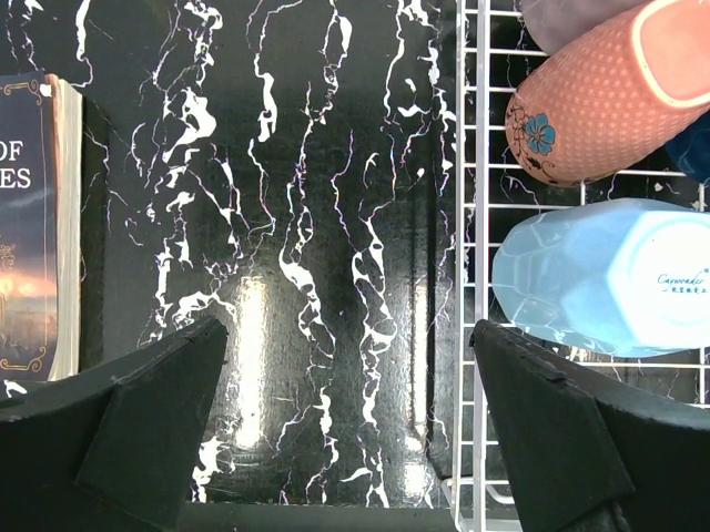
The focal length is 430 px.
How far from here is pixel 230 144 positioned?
1.067ft

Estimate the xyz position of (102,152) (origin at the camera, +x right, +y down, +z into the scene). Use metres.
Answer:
(-0.191, -0.088, 0.321)

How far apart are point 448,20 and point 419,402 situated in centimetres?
29.6

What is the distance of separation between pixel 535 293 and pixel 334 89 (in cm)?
21.1

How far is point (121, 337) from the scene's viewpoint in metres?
0.321

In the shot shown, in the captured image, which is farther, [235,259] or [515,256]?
[235,259]

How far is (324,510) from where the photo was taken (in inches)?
12.83

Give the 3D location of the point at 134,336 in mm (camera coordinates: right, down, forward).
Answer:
(-166, 50, 322)

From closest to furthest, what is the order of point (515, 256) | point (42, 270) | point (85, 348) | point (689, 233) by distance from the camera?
point (689, 233) → point (515, 256) → point (42, 270) → point (85, 348)

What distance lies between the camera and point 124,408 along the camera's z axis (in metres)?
0.083

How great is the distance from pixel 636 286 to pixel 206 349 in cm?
16.9

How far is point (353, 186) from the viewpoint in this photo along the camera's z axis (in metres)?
0.328

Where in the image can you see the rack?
(464, 222)

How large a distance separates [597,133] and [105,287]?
0.337 m

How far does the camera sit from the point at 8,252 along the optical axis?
294 mm

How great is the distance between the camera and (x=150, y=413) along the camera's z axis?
93mm

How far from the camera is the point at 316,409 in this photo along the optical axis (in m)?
0.326

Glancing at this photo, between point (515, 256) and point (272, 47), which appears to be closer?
point (515, 256)
